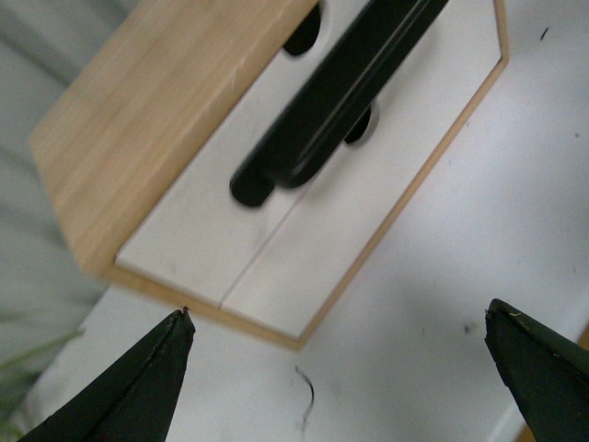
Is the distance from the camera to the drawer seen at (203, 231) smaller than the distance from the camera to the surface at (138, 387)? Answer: no
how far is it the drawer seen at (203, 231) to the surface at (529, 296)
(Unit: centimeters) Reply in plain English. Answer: Roughly 22.1 cm.
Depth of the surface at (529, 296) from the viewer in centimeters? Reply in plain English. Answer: 25.0 cm or so.
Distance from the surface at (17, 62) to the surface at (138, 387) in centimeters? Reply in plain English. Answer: Roughly 42.4 cm.
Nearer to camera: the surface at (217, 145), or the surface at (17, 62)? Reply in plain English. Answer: The surface at (217, 145), I think.
